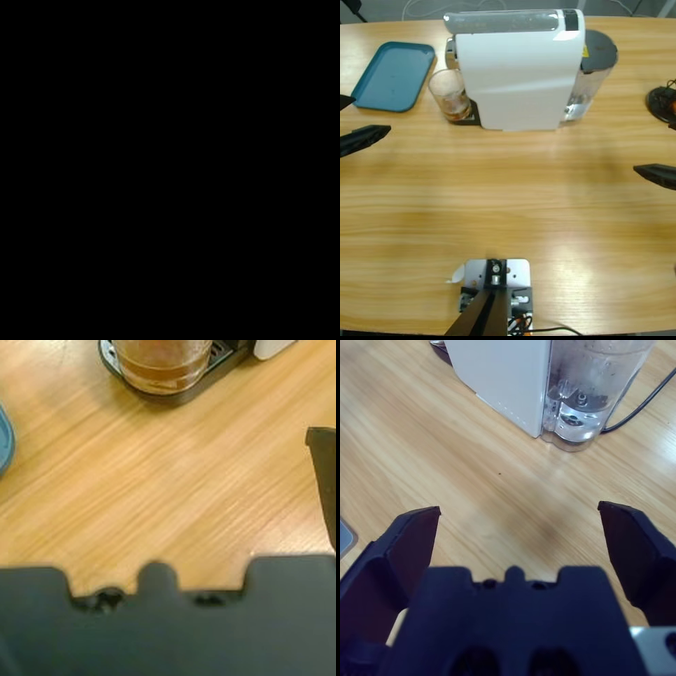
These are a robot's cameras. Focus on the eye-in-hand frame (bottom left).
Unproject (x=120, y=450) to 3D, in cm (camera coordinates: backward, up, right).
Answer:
(-28.2, 4.1, -3.4)

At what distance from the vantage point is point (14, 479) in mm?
273

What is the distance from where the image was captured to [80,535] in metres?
0.261

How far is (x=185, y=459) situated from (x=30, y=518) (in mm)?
113

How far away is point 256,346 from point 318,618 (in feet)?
0.904

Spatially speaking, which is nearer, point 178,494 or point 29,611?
point 29,611

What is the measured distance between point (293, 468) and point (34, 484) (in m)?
0.178

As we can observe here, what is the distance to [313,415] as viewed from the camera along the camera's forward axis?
296 millimetres

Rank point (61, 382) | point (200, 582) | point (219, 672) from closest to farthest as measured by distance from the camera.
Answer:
1. point (219, 672)
2. point (200, 582)
3. point (61, 382)

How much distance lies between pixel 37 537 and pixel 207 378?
0.526 ft

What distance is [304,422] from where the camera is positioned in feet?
0.963

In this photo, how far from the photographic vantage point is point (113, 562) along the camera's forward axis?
256mm

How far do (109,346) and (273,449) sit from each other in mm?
138

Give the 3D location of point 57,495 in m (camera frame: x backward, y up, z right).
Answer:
(-0.269, 0.008, -0.074)

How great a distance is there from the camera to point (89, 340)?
0.315 m

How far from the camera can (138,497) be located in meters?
0.271

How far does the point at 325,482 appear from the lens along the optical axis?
112 mm

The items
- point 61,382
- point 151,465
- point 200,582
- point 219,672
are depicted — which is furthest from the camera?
point 61,382

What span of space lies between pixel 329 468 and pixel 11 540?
209 millimetres

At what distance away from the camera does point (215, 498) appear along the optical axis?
27.2 cm

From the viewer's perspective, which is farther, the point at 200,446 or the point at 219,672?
the point at 200,446

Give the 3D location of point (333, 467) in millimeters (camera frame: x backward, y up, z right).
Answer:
(-107, 11, 43)

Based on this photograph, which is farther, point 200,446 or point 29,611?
point 200,446
